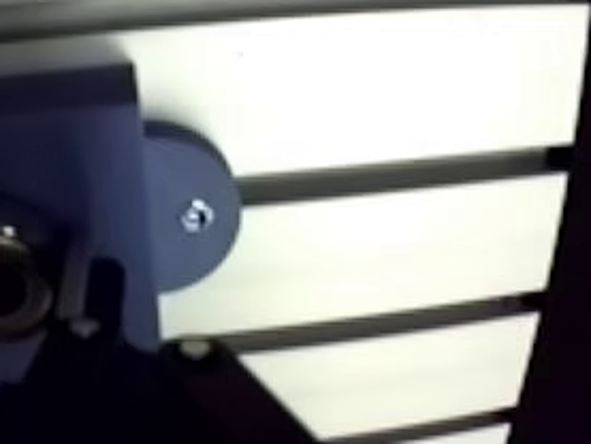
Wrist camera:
- How far from the camera would you say the spot at (x=212, y=52) is in mm? Number only.
= 188
- Checking: how far is the spot at (x=572, y=378) from my camera right now in mm? Number only.
= 1702
- Tell me which of the spot at (x=481, y=9) and the spot at (x=404, y=297) is more distant from the lens.
= spot at (x=404, y=297)
- Check which of the spot at (x=491, y=342) and the spot at (x=506, y=67) is farther from the camera.
= spot at (x=491, y=342)
- The spot at (x=572, y=378) is how far from the spot at (x=178, y=11) in mm? Number only.
= 1692
- Compute the depth of the spot at (x=178, y=11) in camera coordinates. Measure in mm. Number only.
= 186
- Please compute the straight-line distance between the spot at (x=212, y=52) and the spot at (x=481, y=9). Measure in mm. Number only.
= 69
